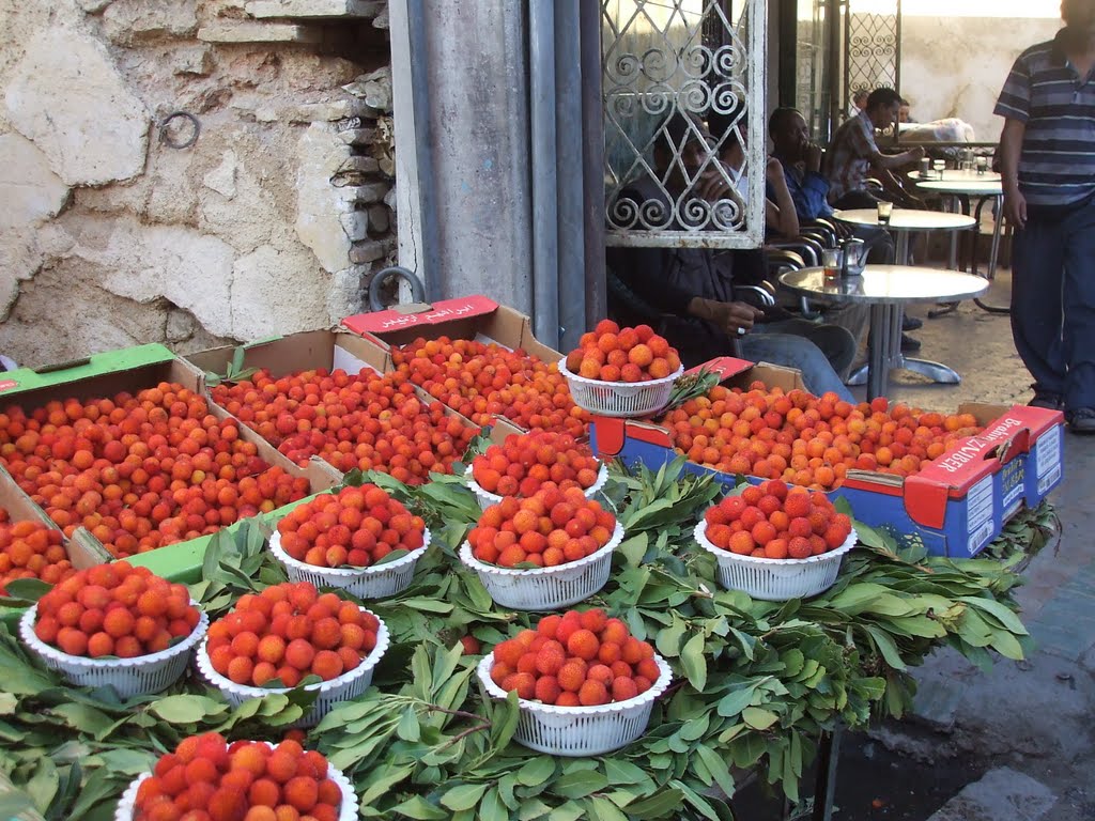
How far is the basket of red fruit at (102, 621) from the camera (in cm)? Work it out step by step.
Opposite edges: (44, 594), (185, 670)
Physical size ≈ 24.7 cm
Apparent size = √((185 − 44)² + (670 − 594)²) = 160 px
Focal length ≈ 1050 px
Distance = focal length × physical size ÷ apparent size = 1050 × 24.7 ÷ 160 = 162.1 cm
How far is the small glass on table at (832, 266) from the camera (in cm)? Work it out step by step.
Opposite edges: (832, 248), (832, 280)
Physical size ≈ 16.2 cm
Apparent size = 280 − 248 = 32 px
Distance = focal length × physical size ÷ apparent size = 1050 × 16.2 ÷ 32 = 531.6 cm
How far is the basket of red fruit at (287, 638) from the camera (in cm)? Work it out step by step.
Opposite edges: (215, 620), (363, 692)
Physical size ≈ 25.0 cm
Apparent size = √((363 − 215)² + (692 − 620)²) = 165 px
Distance = focal length × physical size ÷ apparent size = 1050 × 25.0 ÷ 165 = 159.1 cm
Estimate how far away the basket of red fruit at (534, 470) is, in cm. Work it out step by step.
Opposite edges: (465, 478), (604, 463)
Physical size ≈ 28.3 cm
Apparent size = √((604 − 465)² + (478 − 463)²) = 140 px
Distance = focal length × physical size ÷ apparent size = 1050 × 28.3 ÷ 140 = 212.2 cm
